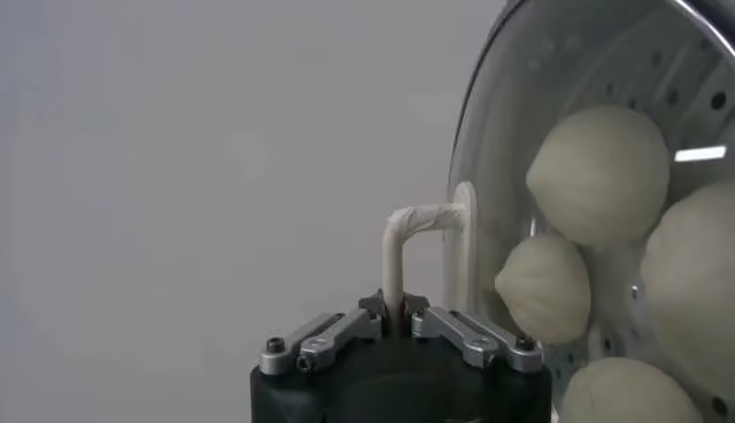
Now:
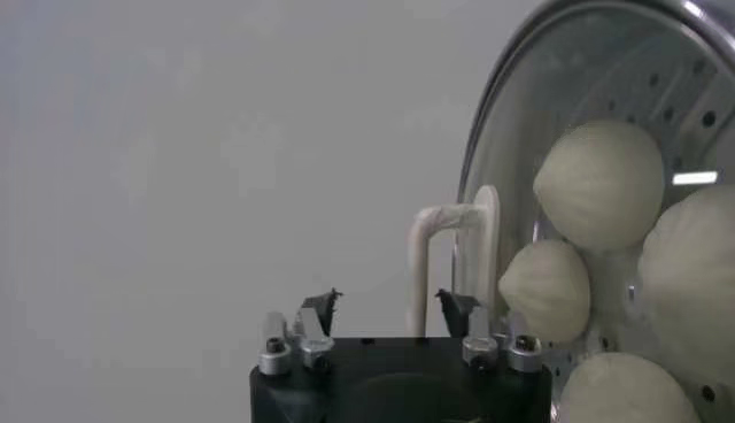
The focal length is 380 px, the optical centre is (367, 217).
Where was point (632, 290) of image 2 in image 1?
[635, 290]
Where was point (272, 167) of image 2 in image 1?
[263, 168]
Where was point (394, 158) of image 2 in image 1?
[387, 153]
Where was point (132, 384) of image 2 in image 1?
[132, 395]
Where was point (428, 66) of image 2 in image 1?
[419, 56]
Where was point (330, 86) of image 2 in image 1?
[318, 82]
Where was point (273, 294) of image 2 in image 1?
[270, 298]
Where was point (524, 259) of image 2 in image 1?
[519, 256]
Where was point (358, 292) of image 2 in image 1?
[356, 292]
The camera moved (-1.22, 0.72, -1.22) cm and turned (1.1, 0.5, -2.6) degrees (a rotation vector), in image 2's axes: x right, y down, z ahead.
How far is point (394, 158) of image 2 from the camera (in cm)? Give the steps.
Match in image 1: (387, 153)
Lens distortion: small
Corrected for the turn = (387, 153) rotated by (-1.1, -0.5, 2.6) degrees = (386, 161)
Shift in x = 386 - 394 = -8 px, too small to triangulate
Depth ~ 56.5 cm
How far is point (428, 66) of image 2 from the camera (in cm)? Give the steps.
Match in image 1: (419, 56)
Lens distortion: small
Corrected for the turn = (419, 56) rotated by (-1.1, -0.5, 2.6) degrees = (422, 67)
Shift in x = 422 - 428 = -6 px, too small to triangulate
Depth ~ 58.4 cm
